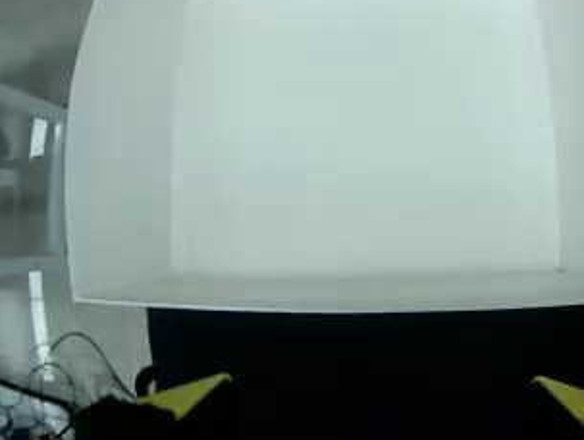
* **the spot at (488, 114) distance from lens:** 12.7 in.
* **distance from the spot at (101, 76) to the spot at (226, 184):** 6.0 in.
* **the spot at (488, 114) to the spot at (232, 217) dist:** 9.8 in.
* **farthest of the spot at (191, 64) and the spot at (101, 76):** The spot at (191, 64).
